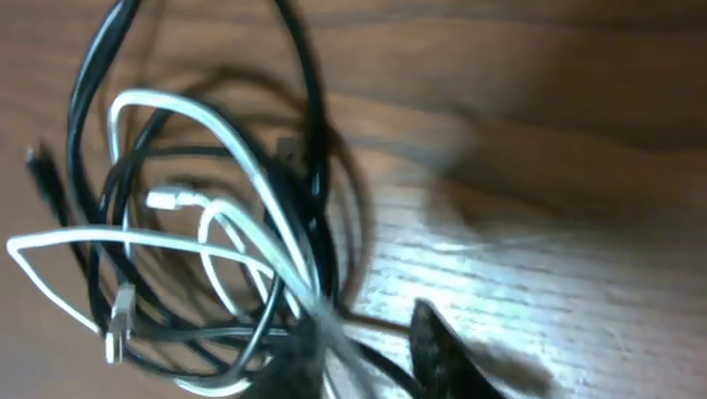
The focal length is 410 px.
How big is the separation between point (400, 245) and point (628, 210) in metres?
0.06

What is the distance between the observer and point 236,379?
161mm

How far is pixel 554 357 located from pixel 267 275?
0.10 meters

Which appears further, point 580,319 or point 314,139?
point 314,139

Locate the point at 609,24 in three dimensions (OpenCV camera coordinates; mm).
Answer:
(60, -41, 95)

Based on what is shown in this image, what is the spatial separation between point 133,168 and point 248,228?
0.225ft

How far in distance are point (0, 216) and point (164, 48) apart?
0.17 meters

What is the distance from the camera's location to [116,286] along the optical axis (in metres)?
0.20

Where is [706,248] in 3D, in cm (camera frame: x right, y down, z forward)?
(8.3, 1.1, 9.5)

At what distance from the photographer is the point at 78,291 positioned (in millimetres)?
220

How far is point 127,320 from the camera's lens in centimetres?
15.8

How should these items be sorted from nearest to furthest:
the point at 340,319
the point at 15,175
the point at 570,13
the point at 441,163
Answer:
the point at 570,13, the point at 441,163, the point at 340,319, the point at 15,175

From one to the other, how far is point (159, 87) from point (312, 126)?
73 millimetres

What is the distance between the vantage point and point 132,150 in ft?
0.56

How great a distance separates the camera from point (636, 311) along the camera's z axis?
0.342 feet

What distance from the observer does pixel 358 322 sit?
5.65 inches

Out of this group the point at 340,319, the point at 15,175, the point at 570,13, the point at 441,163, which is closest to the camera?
the point at 570,13

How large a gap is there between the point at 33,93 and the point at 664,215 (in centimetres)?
26.0

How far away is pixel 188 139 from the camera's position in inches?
6.36

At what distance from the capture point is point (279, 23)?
0.436 ft

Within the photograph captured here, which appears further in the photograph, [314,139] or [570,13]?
[314,139]

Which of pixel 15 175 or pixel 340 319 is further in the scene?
pixel 15 175

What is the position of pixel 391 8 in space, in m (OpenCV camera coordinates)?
(0.011, -0.054, 0.116)
